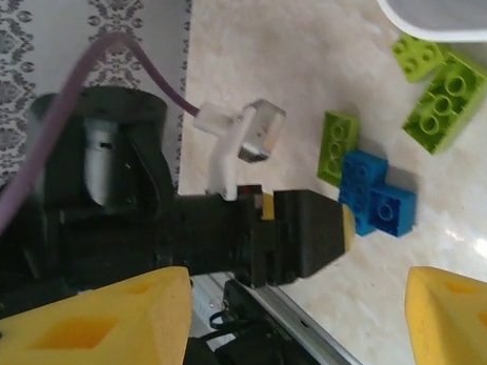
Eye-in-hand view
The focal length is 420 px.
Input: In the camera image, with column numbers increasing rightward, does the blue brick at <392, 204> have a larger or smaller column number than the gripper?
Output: larger
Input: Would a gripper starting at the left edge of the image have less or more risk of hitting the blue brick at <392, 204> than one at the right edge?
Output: less
